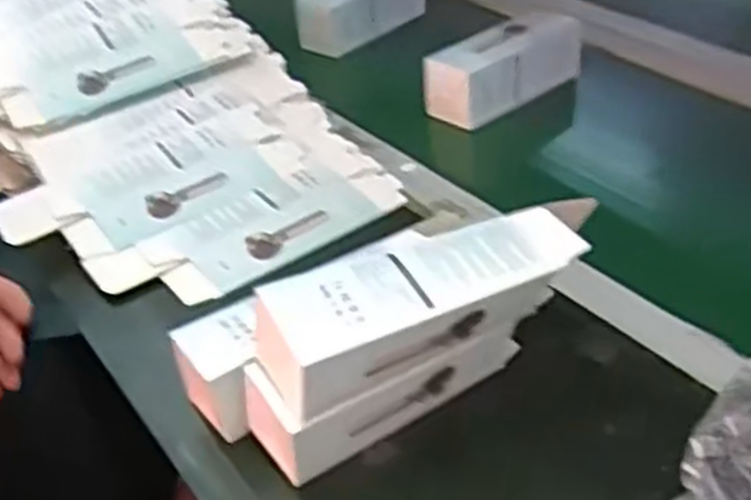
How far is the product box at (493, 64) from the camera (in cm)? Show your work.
Edges: (423, 104), (580, 32)
Physical span ≈ 17.5 cm
Span in the image = √((580 - 423)² + (104 - 32)²) = 173 px
Focal length ≈ 920 px
Depth = focal length × physical span / span in the image = 920 × 17.5 / 173 = 93.1 cm
